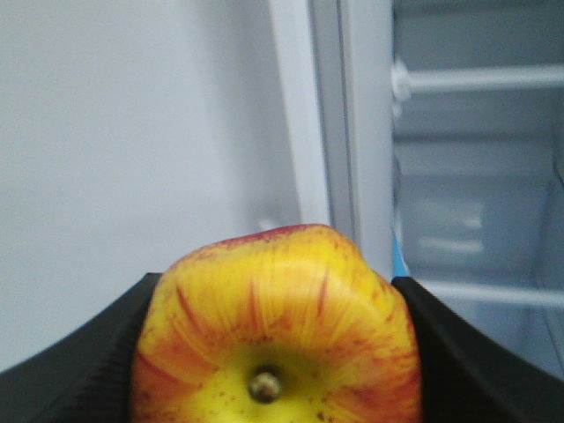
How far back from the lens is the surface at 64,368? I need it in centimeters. 7.1 centimeters
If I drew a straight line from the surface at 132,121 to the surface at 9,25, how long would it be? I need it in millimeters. 65 millimeters
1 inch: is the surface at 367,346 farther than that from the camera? yes
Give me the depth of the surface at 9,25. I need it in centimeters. 18.9 centimeters
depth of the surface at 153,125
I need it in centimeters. 20.0 centimeters
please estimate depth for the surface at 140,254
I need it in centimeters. 25.8 centimeters
